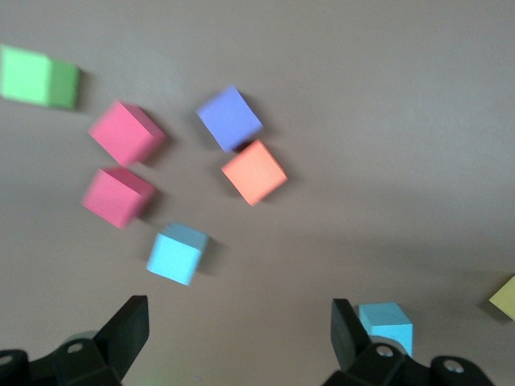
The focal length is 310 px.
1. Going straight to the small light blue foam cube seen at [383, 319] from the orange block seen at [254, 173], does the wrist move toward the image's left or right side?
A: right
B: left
A: right
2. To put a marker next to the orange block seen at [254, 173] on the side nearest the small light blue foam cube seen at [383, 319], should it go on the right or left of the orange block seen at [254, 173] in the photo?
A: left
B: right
B: right
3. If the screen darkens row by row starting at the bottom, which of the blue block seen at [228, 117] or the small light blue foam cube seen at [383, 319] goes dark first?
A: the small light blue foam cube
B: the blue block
A: the small light blue foam cube
